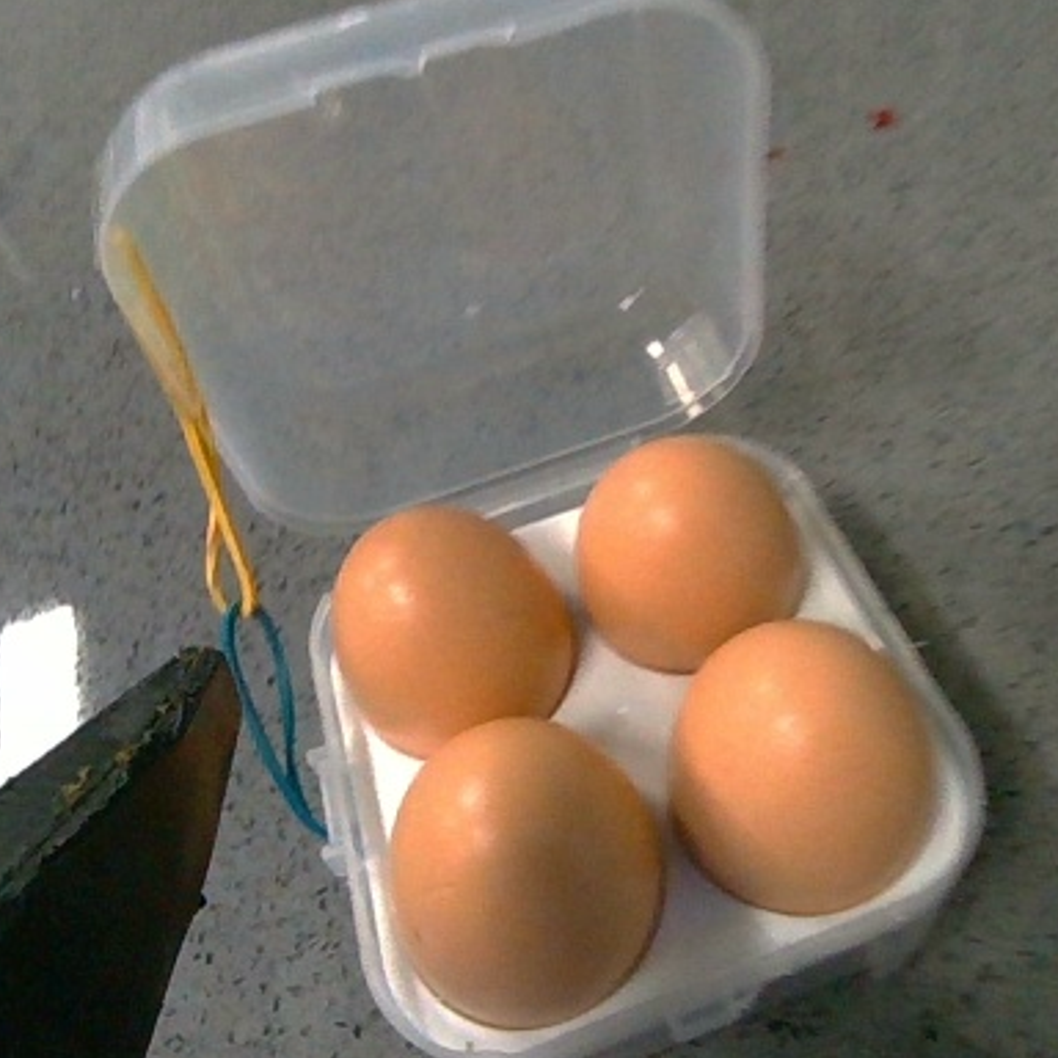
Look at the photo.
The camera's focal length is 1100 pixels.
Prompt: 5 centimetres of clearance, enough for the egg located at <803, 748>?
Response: Yes

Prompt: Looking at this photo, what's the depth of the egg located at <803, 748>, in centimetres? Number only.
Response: 15.6

